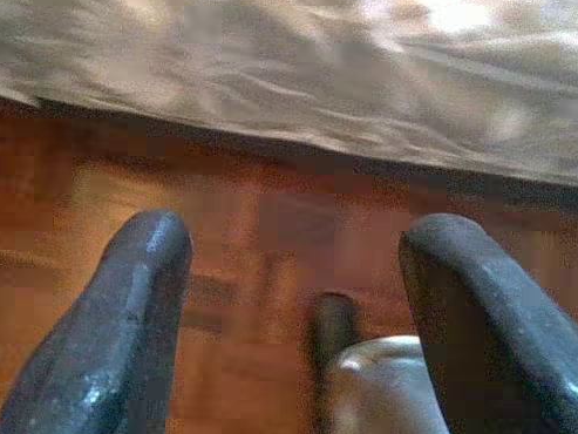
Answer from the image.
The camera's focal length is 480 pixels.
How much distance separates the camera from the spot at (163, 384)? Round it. approximately 3 inches
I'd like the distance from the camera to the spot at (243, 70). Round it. approximately 14 inches
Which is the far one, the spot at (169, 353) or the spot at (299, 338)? the spot at (299, 338)
